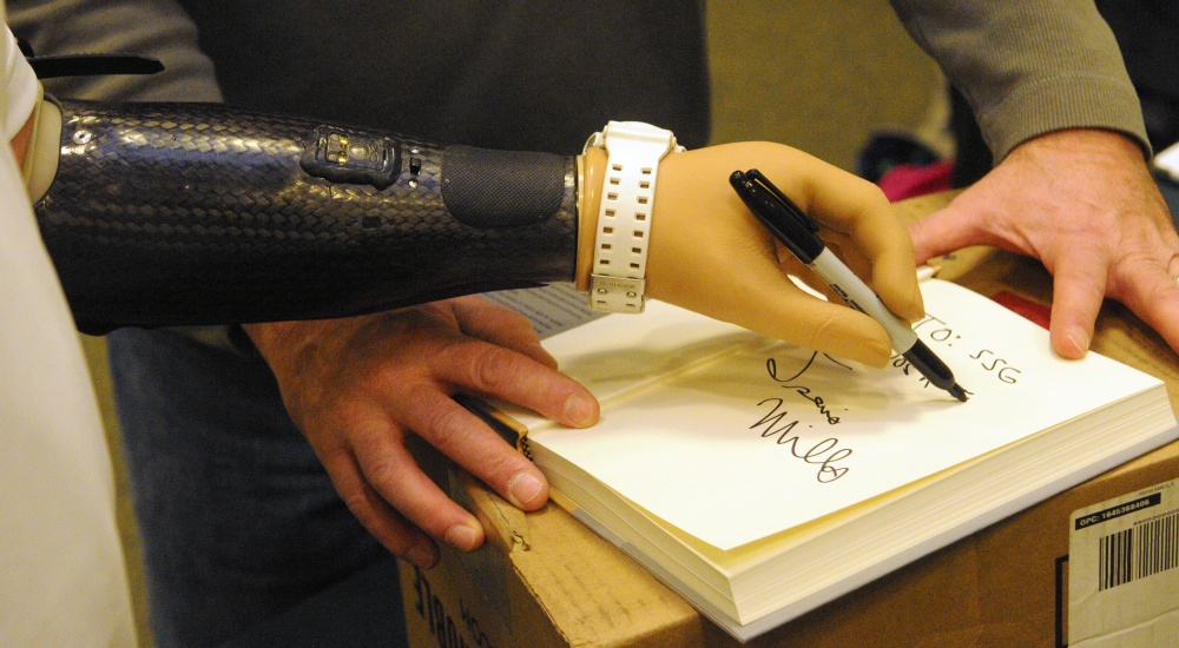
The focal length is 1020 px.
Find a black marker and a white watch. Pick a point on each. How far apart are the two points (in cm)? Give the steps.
Black marker: at (837, 272), depth ~ 42.3 cm
White watch: at (626, 211), depth ~ 42.6 cm
Gap in the image plane ~ 9.1 cm
Depth gap = 42.6 - 42.3 = 0.3 cm
Straight-line distance = sqrt(gap in the image plane**2 + depth gap**2) = sqrt(9.1**2 + 0.3**2) = 9.1 cm
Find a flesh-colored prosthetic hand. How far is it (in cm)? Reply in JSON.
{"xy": [750, 256], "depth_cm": 42.5}
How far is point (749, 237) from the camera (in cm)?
42.5
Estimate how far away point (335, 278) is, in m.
0.428
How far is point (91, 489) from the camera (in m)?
0.273
